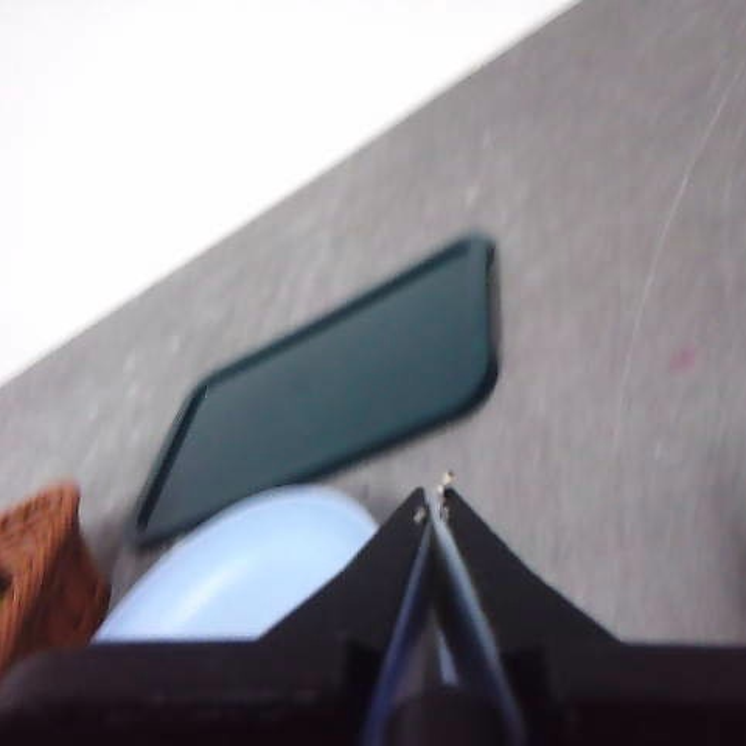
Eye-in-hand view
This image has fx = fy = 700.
Prompt: which direction should the robot hand go, and how much, to face the plate at (243,568) straight on
Response: You'd go 9.2 centimeters left and 13.8 centimeters down.

Prompt: Please report the left/right offset of the black tray at (336,387) from the gripper.
Response: Around 5.7 centimeters left.

